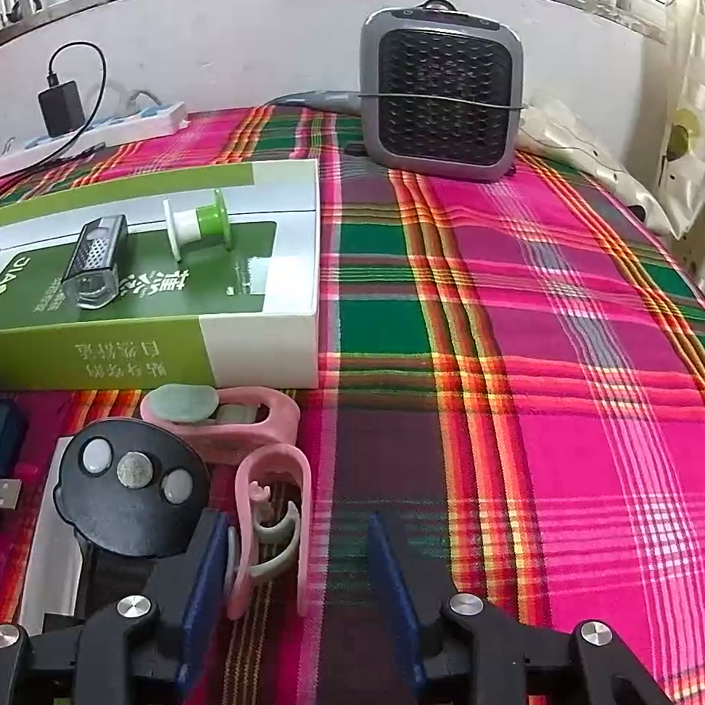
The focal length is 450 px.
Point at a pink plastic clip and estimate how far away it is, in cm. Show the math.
Position in the image: (270, 463)
Edges: (239, 531), (308, 534)
Size in the image = sqrt((308 - 239)^2 + (534 - 531)^2) = 69 px
True size ≈ 1.9 cm
Depth = focal length * true size / size in the image = 450 * 1.9 / 69 = 12.4 cm
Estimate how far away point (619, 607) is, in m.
0.100
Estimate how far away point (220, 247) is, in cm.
22.8
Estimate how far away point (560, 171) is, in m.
0.322
